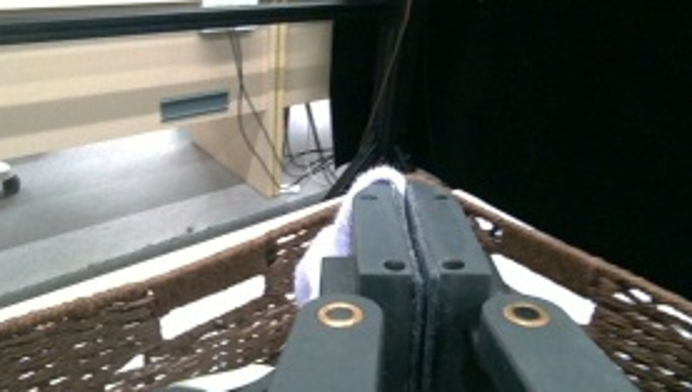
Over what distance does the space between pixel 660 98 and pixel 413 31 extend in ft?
2.210

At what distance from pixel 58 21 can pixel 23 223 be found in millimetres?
814

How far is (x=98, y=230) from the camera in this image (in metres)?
1.597

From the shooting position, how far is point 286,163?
192.8 centimetres

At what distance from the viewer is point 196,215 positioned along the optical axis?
1.725 metres

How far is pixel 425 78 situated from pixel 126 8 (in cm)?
87.7

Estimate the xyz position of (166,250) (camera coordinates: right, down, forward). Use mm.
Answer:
(-518, 158, 1550)

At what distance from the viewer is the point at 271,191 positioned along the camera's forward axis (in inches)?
74.39

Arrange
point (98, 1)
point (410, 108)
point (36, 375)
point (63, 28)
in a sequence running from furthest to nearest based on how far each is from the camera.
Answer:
point (410, 108)
point (98, 1)
point (63, 28)
point (36, 375)

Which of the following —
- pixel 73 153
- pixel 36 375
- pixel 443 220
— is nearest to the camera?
pixel 443 220

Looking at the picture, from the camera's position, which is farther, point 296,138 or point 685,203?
point 296,138

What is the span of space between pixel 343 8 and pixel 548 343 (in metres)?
1.486

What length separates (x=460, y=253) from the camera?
3.40 inches

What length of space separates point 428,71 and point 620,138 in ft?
1.971

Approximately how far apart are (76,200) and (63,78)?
548 mm

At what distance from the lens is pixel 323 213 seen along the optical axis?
396mm

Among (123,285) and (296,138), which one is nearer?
(123,285)

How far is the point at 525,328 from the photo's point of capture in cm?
7.0

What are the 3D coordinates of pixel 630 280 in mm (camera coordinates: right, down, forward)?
(178, 53, 339)

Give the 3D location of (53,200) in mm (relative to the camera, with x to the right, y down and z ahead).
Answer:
(-941, 16, 1723)

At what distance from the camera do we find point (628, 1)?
3.990 feet

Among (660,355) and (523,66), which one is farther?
(523,66)

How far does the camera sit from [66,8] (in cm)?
110.2
